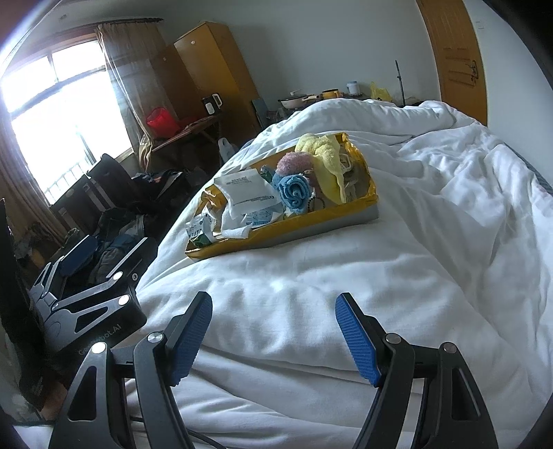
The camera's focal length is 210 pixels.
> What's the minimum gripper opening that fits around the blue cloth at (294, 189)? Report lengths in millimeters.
37
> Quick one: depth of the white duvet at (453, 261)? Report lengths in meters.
0.242
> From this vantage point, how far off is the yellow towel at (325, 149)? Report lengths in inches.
9.7
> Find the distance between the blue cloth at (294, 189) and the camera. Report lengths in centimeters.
23.7
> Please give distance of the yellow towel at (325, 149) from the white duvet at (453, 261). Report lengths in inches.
10.4
